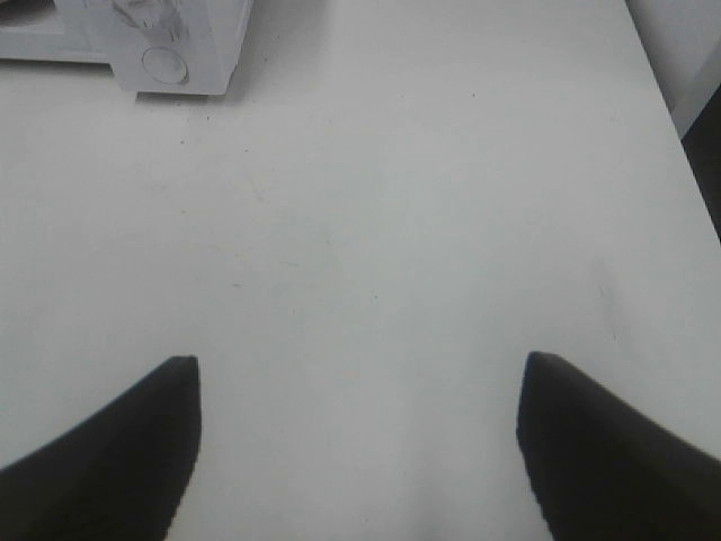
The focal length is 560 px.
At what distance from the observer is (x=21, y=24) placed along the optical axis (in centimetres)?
47.4

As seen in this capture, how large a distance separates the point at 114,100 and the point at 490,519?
455 mm

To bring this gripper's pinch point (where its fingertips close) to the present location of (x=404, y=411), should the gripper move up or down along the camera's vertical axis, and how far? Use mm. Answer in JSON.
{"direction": "down", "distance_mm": 72}

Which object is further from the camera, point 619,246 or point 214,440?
point 619,246

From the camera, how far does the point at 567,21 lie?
60.1 cm

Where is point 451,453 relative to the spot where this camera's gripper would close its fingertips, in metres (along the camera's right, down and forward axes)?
(0.055, 0.093, 0.222)

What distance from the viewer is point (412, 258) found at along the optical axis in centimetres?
42.3

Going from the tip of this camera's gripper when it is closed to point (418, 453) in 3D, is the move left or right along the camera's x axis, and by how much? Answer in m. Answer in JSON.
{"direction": "right", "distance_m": 0.035}

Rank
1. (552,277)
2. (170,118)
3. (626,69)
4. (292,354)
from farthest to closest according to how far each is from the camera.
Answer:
1. (626,69)
2. (170,118)
3. (552,277)
4. (292,354)

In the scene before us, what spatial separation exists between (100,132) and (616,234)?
1.432ft

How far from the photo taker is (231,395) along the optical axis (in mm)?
361

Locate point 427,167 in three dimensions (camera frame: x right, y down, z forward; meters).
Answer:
(0.057, -0.069, 0.478)

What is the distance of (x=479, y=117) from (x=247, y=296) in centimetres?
26.8

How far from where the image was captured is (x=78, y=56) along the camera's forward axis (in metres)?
0.475

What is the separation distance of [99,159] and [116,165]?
0.016 meters

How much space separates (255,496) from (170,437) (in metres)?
0.252

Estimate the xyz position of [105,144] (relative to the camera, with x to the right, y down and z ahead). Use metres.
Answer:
(-0.217, -0.089, 0.483)

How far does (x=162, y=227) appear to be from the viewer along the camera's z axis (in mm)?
435

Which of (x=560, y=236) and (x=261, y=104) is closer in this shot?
(x=560, y=236)

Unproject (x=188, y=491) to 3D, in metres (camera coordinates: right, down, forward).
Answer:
(-0.099, 0.141, 0.328)

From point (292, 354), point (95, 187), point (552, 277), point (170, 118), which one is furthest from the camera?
point (170, 118)

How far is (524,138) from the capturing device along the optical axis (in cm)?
50.1

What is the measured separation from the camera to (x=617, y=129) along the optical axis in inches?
20.10

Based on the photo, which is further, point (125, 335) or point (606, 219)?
point (606, 219)

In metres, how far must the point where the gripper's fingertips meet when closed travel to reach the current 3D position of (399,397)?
0.251

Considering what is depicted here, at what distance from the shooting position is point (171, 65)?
1.544 ft

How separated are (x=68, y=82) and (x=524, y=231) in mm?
430
